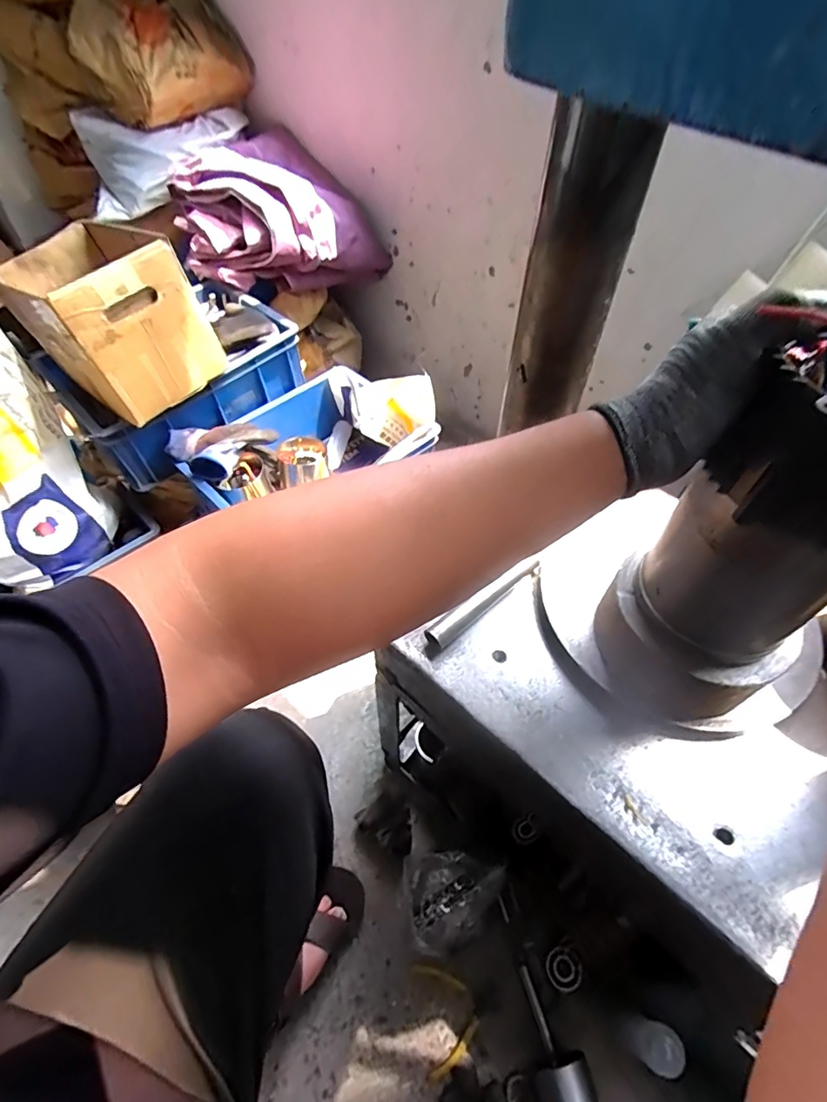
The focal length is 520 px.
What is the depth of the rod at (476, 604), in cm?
53.2
